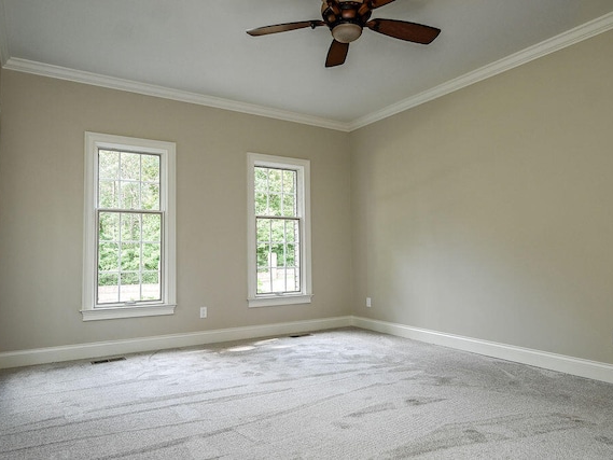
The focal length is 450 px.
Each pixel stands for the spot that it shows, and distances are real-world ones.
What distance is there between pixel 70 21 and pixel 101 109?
3.91 ft

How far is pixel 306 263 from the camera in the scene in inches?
233

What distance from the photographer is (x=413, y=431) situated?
2.55 metres

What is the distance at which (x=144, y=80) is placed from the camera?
15.4 ft

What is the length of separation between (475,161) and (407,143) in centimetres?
101

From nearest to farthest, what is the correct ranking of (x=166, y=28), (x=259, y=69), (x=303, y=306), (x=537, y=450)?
(x=537, y=450) → (x=166, y=28) → (x=259, y=69) → (x=303, y=306)

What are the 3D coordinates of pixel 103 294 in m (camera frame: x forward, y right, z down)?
(4.62, -2.11, 0.67)

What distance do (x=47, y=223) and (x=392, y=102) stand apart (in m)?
4.06

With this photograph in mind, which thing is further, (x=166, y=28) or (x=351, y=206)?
(x=351, y=206)

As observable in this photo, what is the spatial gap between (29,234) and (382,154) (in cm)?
410

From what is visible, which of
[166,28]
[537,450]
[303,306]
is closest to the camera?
[537,450]

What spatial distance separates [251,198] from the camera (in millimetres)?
5531

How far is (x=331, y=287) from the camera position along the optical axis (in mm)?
6120

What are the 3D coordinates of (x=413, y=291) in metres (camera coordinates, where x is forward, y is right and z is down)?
(5.33, 1.26, 0.73)

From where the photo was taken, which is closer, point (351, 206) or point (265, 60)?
point (265, 60)

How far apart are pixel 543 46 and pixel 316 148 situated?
115 inches

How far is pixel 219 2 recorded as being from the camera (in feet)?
10.9

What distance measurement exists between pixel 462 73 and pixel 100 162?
3913 millimetres

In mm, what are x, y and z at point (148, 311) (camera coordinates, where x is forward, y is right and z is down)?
(4755, -1693, 875)

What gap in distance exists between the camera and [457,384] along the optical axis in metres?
3.48

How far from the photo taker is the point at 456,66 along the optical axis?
4.49 m

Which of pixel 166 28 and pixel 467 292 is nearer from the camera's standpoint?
pixel 166 28

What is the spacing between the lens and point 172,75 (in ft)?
15.1
